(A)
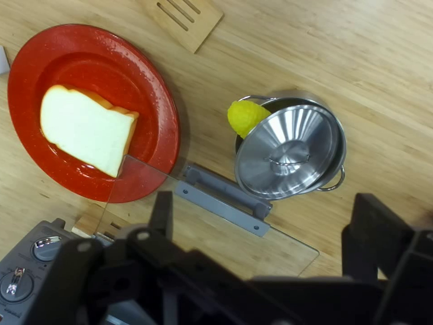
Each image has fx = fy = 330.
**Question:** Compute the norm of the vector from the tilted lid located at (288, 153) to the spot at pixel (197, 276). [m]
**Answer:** 0.286

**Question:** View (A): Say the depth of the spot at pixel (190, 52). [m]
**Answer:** 0.408

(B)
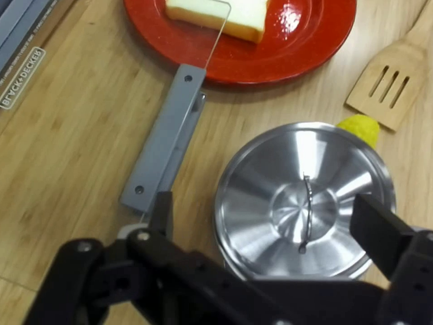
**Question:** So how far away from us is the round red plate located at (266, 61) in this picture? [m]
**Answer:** 0.345

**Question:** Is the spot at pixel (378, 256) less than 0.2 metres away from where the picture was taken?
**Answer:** Yes.

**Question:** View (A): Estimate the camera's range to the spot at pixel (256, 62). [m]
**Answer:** 0.398

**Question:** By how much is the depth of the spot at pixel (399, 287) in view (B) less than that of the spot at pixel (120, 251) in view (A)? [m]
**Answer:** 0.027

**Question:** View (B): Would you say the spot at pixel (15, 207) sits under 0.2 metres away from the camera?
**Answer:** No.

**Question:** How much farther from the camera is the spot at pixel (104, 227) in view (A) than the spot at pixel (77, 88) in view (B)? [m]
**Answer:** 0.171

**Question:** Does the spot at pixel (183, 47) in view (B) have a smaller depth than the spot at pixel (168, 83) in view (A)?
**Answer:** Yes.

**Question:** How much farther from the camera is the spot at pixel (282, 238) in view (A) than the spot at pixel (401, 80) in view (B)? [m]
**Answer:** 0.154

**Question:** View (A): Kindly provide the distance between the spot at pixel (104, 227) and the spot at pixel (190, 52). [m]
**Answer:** 0.293

